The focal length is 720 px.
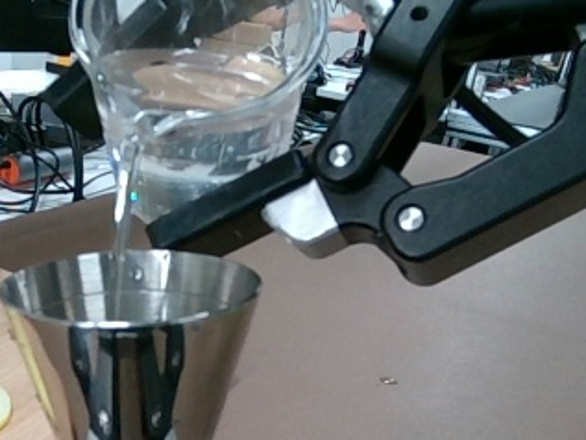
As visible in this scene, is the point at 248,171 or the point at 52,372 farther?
the point at 248,171

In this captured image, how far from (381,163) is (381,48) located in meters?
0.027

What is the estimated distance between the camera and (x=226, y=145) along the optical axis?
0.561 ft

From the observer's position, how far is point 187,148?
16.9cm

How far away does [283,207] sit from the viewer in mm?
179

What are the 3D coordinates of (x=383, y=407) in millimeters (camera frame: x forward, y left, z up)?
(436, -54, -113)

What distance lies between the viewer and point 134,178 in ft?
0.563

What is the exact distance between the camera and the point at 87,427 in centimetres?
11.1

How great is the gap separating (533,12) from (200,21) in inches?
3.00

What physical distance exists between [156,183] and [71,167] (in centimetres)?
66.4

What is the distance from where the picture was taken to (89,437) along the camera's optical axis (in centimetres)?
11.2

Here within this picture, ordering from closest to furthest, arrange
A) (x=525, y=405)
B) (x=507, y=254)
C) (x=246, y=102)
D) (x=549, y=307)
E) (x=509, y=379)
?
(x=246, y=102) < (x=525, y=405) < (x=509, y=379) < (x=549, y=307) < (x=507, y=254)

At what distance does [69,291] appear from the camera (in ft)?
0.425

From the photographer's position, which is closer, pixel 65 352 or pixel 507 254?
pixel 65 352

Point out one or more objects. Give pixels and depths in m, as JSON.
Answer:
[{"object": "small silvery hourglass-shaped metal jigger", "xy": [128, 383], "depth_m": 0.107}]

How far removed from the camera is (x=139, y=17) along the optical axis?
17.2cm

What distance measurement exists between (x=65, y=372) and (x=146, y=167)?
7.8cm

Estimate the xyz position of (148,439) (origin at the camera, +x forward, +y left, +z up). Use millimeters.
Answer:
(112, 23, -36)
